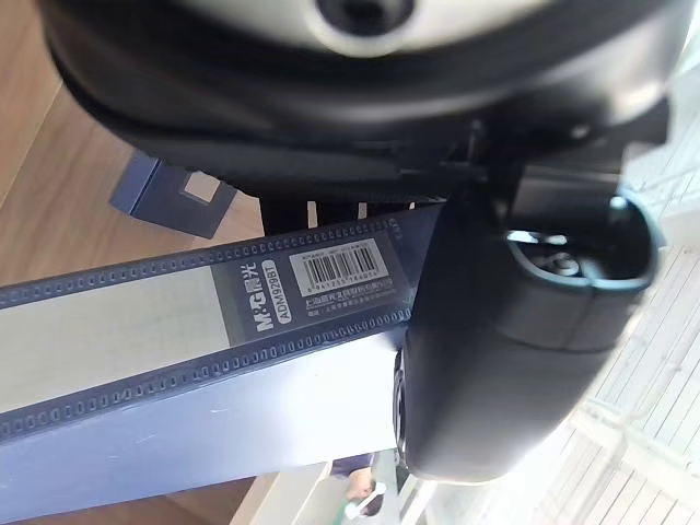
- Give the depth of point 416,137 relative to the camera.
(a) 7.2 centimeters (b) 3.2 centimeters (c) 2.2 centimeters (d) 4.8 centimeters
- d
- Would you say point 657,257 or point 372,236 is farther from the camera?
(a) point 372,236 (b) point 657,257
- a
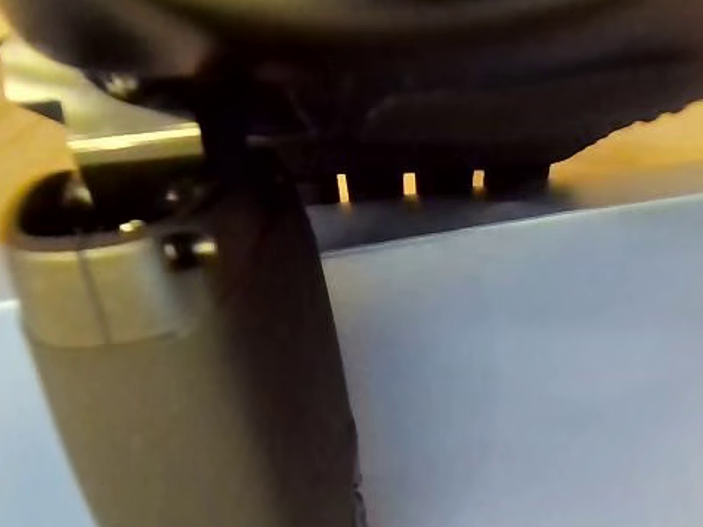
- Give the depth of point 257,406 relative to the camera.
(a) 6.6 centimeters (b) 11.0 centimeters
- a
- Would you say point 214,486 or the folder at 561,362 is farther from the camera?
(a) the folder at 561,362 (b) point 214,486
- a
